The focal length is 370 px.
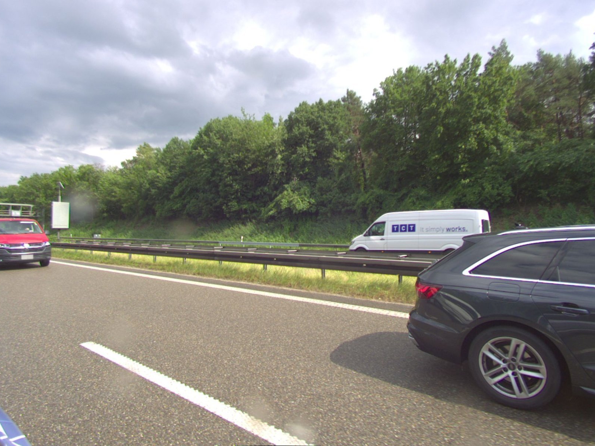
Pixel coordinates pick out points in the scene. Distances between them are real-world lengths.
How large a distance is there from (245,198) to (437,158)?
26.6m

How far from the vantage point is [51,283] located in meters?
10.4

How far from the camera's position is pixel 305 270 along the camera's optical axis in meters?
9.16

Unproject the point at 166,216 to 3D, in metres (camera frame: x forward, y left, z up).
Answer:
(60.05, 21.54, 1.10)

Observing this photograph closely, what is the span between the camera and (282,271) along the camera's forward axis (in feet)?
36.2

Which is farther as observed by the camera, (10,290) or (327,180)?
(327,180)

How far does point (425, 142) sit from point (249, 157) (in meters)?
21.7

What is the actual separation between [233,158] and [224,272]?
134ft

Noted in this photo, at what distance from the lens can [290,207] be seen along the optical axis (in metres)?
43.4

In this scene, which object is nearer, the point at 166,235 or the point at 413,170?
the point at 413,170

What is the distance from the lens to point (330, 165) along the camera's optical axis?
48.3 metres

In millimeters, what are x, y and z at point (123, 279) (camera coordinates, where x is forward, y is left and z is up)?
(11064, 5286, -1663)

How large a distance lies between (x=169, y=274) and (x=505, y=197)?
30278 mm

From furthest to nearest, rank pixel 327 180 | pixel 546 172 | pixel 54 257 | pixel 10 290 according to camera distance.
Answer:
pixel 327 180, pixel 546 172, pixel 54 257, pixel 10 290

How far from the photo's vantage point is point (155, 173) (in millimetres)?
76171

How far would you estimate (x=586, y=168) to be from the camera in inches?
1105

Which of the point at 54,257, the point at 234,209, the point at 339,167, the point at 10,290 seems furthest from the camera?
the point at 234,209

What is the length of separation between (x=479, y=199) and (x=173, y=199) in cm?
4520

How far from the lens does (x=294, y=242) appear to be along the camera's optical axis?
40561 mm

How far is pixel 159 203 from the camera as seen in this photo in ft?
207

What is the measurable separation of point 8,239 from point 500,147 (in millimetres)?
33431

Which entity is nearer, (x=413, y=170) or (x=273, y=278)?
(x=273, y=278)

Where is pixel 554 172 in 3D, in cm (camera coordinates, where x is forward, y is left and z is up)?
(3042, -2039, 392)
